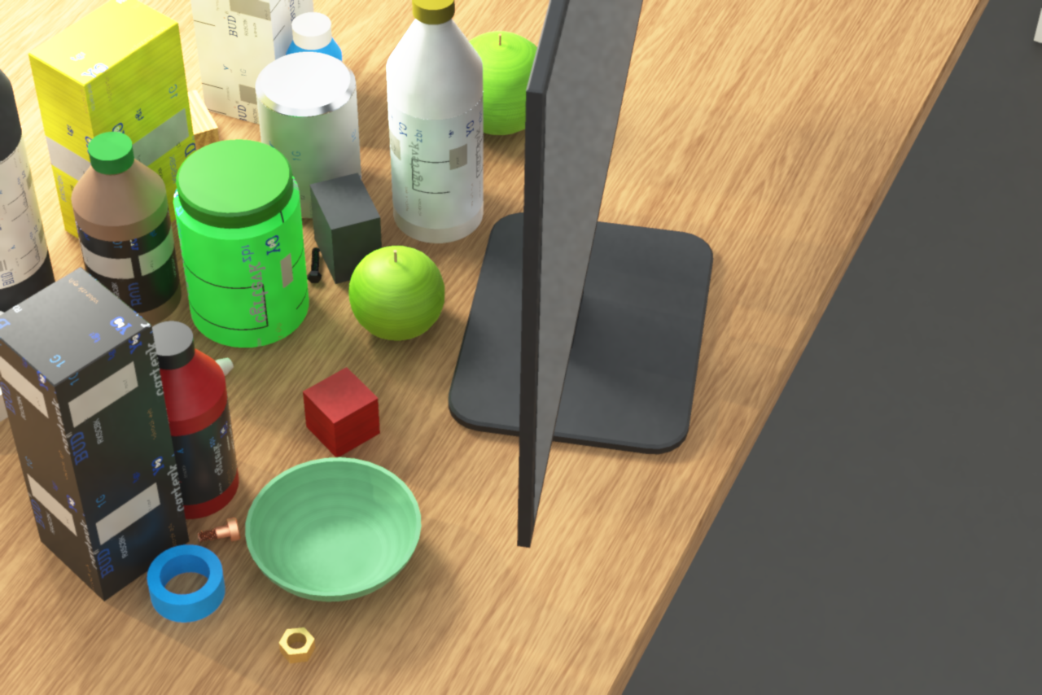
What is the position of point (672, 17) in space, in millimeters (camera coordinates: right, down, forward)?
(130, -284, 1715)

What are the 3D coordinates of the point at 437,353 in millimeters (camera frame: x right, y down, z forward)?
(-60, 4, 1439)

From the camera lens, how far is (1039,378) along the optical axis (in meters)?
2.682

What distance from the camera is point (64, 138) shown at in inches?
56.55

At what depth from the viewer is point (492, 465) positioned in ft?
4.488

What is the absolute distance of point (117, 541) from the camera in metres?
1.259

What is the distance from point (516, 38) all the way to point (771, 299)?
0.295 m

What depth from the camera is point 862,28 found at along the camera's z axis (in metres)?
1.708

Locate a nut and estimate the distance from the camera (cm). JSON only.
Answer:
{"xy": [297, 637], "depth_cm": 126.2}

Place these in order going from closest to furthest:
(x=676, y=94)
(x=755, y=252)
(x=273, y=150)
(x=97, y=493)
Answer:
(x=97, y=493) → (x=273, y=150) → (x=755, y=252) → (x=676, y=94)

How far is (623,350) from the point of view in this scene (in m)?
1.430

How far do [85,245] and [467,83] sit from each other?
29.3 centimetres

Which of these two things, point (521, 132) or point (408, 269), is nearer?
point (408, 269)

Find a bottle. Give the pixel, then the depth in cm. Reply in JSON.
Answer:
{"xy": [435, 127], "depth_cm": 143.5}

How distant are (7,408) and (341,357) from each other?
0.939 feet

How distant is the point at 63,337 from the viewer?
1.160 meters

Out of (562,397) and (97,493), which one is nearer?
(97,493)

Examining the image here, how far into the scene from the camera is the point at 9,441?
1377 mm

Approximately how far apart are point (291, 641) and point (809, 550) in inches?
51.84
